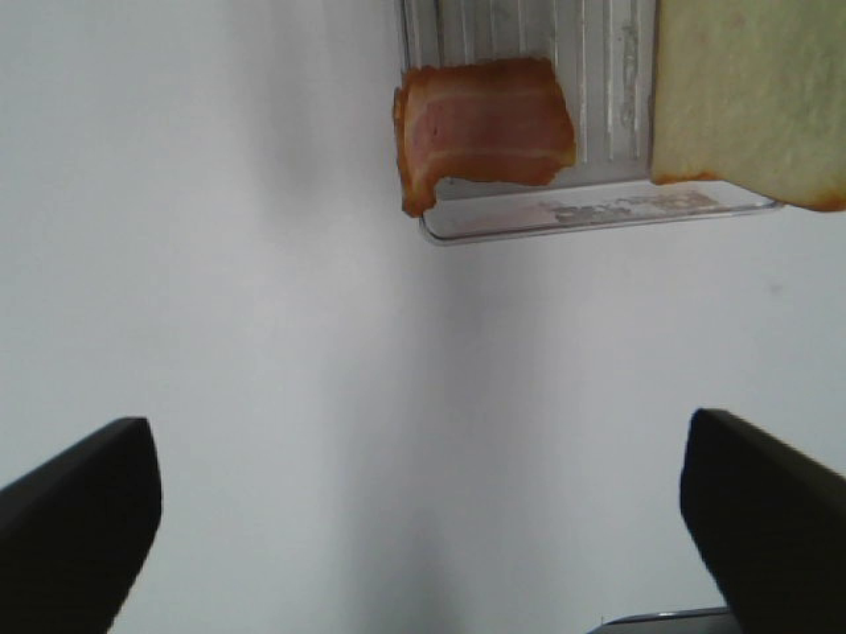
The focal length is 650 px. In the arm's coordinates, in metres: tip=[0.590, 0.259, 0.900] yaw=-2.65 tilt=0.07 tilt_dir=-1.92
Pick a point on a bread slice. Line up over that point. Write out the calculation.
Bread slice: at (750, 71)
Going straight down, the gripper lands at: (395, 238)
Error right in the image ≈ 0.111 m
Error up in the image ≈ 0.070 m
Image right, in the arm's axes = (cos(yaw), sin(yaw)) = (cos(-2.65), sin(-2.65)) = (-0.882, -0.472)
Image up, in the arm's axes = (-sin(yaw), cos(yaw)) = (0.472, -0.882)
Move = error right × image right + error up × image up = 0.111 × (-0.882, -0.472) + 0.070 × (0.472, -0.882) = (-0.065, -0.114) m
Goal = tip + move = (0.590, 0.259) + (-0.065, -0.114) = (0.525, 0.145) m
Distance to move = √((-0.065)² + (-0.114)²) = 0.131 m
Lined up before moving (within 0.02 m)? 0.131 ≥ 0.02, so no
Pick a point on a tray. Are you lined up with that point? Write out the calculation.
Tray: at (598, 42)
Going straight down, the gripper lands at: (395, 238)
Error right in the image ≈ 0.081 m
Error up in the image ≈ 0.081 m
Image right, in the arm's axes = (cos(yaw), sin(yaw)) = (cos(-2.65), sin(-2.65)) = (-0.882, -0.472)
Image up, in the arm's axes = (-sin(yaw), cos(yaw)) = (0.472, -0.882)
Move = error right × image right + error up × image up = 0.081 × (-0.882, -0.472) + 0.081 × (0.472, -0.882) = (-0.033, -0.110) m
Goal = tip + move = (0.590, 0.259) + (-0.033, -0.110) = (0.557, 0.149) m
Distance to move = √((-0.033)² + (-0.110)²) = 0.115 m
Lined up (within 0.02 m)? 0.115 ≥ 0.02, so no
